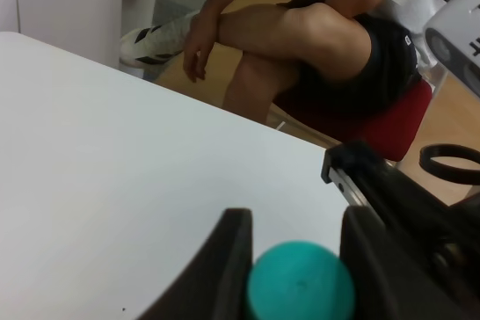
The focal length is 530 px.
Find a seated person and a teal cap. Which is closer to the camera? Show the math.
Seated person: at (347, 34), depth: about 100.3 cm
Teal cap: at (299, 288), depth: about 9.9 cm
Compare the depths: 9.9 < 100.3
Answer: teal cap
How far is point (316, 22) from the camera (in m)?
0.98
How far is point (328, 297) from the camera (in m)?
0.10
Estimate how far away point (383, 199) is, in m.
0.21
